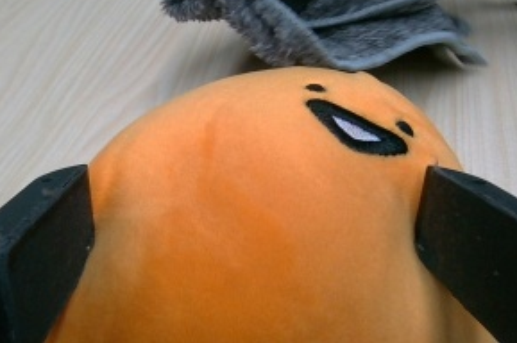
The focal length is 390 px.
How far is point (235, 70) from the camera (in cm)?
26.7
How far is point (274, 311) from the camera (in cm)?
8.8
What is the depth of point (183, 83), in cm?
26.5
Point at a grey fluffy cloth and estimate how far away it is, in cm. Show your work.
Location: (374, 16)
Endpoints: (163, 8), (439, 8)
Span in pixels = 439 - 163 = 276 px
Physical span ≈ 16.3 cm
Distance from the camera = focal length × physical span / span in pixels = 390 × 16.3 / 276 = 23.0 cm
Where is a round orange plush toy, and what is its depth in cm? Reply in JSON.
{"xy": [254, 274], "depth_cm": 9.1}
